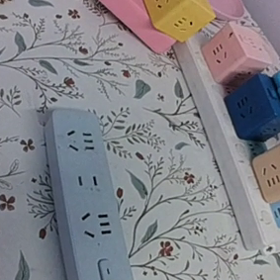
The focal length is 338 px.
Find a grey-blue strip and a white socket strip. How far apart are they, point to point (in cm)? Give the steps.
Grey-blue strip: pixel (84, 213), depth ≈ 24.1 cm
White socket strip: pixel (221, 138), depth ≈ 38.6 cm
Offset across the image ≈ 14.5 cm
Depth offset = 38.6 - 24.1 = 14.5 cm
Total distance = √(offset across the image² + depth offset²) = √(14.5² + 14.5²) = 20.5 cm
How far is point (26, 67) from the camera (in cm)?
30.6
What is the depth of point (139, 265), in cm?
27.6
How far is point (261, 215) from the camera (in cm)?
34.9
